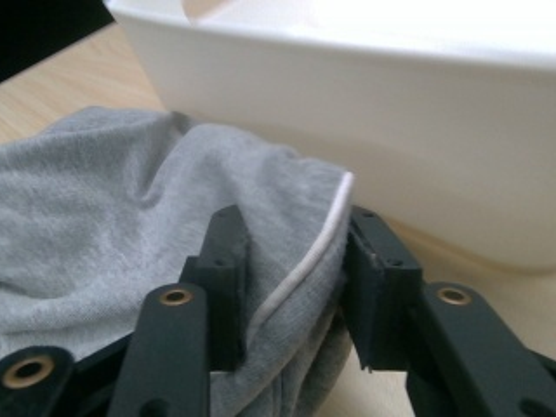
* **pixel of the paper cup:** Not in frame
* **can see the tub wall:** YES
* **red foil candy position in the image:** Can't see any red foil candy
